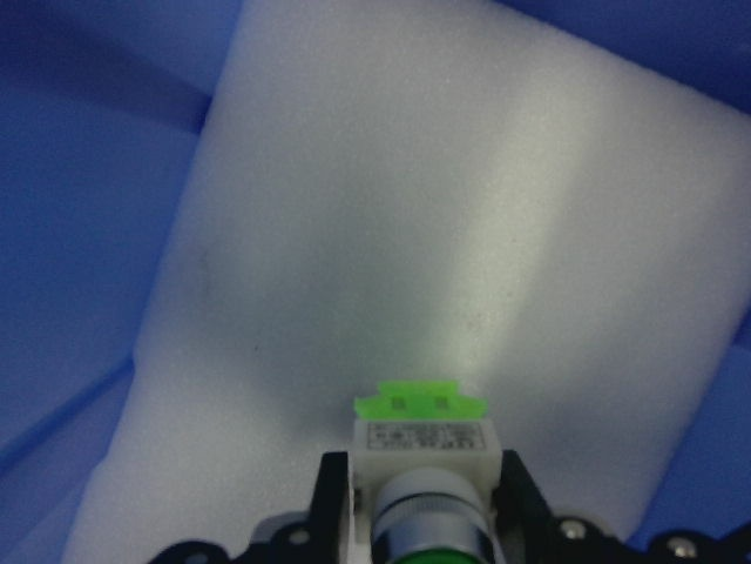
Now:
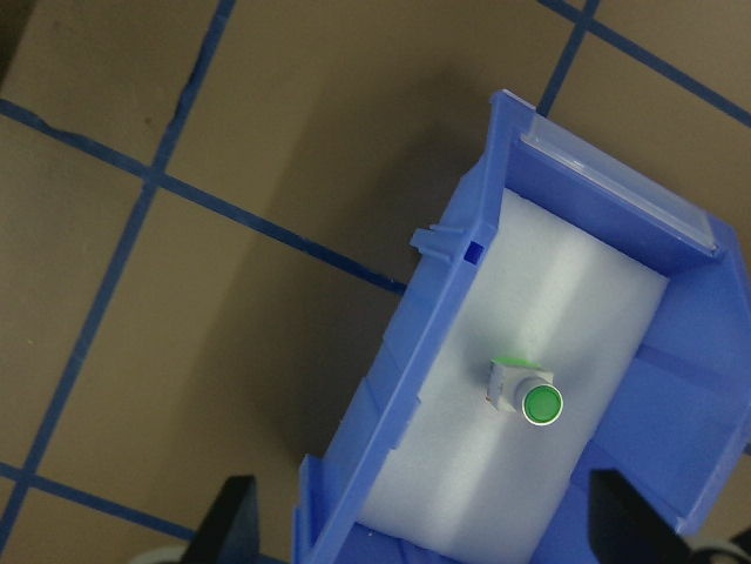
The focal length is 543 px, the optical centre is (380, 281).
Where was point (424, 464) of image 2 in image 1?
out of view
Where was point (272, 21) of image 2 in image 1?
out of view
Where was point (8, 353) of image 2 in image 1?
out of view
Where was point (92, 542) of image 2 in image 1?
out of view
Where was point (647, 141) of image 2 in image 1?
out of view
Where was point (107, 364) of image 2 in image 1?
out of view
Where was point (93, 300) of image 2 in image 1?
out of view
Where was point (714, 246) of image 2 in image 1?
out of view
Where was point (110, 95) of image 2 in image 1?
out of view
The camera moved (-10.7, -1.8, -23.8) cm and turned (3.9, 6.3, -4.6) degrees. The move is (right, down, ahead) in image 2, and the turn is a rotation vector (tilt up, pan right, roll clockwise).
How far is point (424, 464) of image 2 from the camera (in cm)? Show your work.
In image 1: out of view, so can't triangulate
Estimated depth ≈ 41.1 cm
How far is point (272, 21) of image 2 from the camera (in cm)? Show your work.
In image 1: out of view, so can't triangulate
Estimated depth ≈ 37.7 cm
